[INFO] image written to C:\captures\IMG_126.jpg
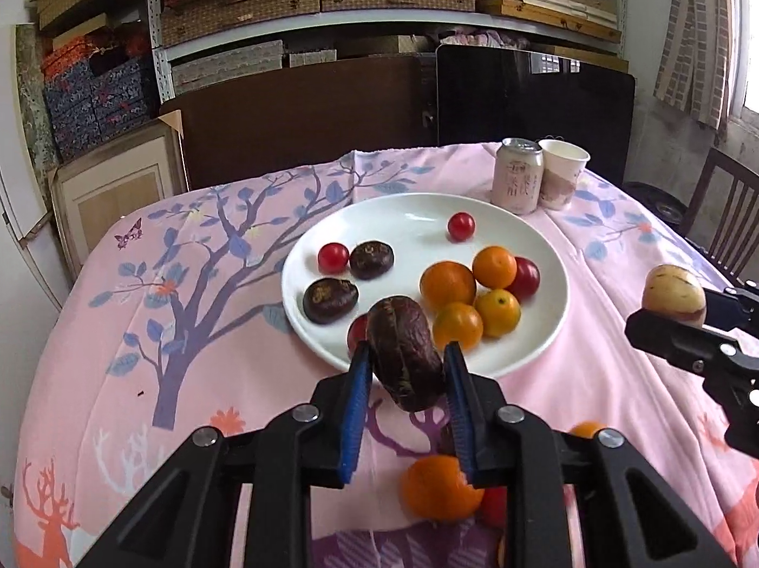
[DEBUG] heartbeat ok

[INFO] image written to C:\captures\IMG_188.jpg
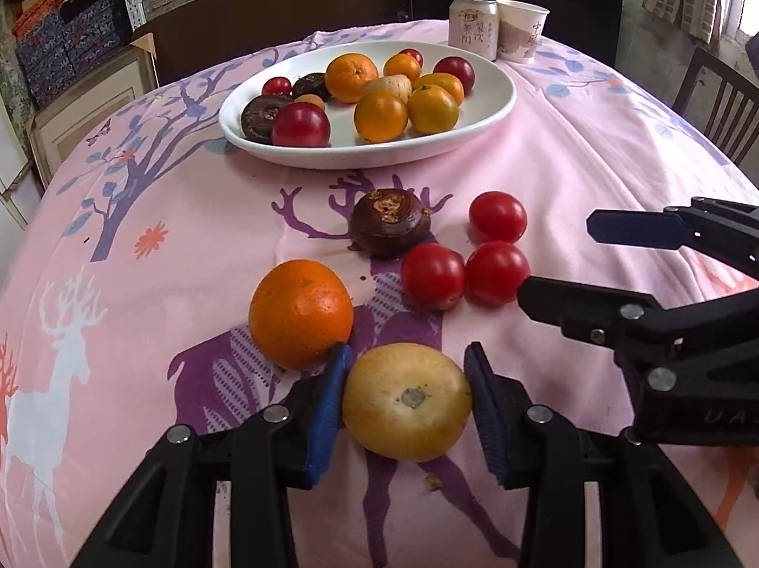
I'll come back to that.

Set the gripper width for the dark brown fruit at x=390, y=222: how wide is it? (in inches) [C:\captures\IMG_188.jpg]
1.7 in
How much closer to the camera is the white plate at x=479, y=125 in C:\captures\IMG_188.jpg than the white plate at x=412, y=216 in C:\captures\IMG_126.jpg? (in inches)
7.6 in
